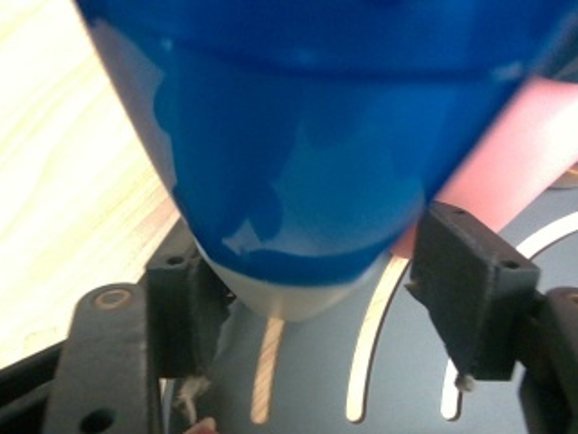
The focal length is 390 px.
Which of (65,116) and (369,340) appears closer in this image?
(369,340)

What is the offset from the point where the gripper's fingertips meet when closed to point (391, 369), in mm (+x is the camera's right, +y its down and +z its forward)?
(35, 59, 57)

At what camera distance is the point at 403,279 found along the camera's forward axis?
0.179 meters

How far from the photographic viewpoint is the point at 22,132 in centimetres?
19.7

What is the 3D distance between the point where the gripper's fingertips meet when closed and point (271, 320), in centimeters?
7.4

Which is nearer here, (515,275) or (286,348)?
(515,275)

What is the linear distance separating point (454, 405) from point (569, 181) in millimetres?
112

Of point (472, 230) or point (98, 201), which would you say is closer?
point (472, 230)

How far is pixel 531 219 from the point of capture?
0.183 meters

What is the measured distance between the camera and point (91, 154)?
19.4 centimetres

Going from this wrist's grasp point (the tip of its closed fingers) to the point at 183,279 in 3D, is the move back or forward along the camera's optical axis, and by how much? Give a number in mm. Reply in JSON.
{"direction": "back", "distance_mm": 38}

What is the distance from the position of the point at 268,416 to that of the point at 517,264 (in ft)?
0.429

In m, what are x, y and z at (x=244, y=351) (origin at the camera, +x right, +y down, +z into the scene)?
(-0.019, 0.059, 0.172)

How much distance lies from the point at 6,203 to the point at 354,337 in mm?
178

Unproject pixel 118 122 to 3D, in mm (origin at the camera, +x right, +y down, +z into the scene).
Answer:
(-87, -48, 198)

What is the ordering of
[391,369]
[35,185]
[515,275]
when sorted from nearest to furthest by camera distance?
[515,275] < [391,369] < [35,185]

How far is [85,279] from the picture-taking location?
7.13 inches

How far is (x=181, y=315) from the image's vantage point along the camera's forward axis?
3.03 inches

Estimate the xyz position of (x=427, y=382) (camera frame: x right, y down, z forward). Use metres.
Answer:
(0.060, 0.072, 0.169)

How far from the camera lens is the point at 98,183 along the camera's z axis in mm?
191

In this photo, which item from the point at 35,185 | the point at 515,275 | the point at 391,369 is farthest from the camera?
the point at 35,185

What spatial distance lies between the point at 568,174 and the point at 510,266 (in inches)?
4.96

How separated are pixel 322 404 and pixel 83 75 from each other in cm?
20.0

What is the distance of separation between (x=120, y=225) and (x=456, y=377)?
0.549ft

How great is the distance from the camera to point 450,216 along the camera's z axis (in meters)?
0.092

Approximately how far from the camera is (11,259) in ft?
0.602

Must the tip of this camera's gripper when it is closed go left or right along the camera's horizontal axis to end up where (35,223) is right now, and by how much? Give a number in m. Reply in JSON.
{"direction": "left", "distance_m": 0.131}
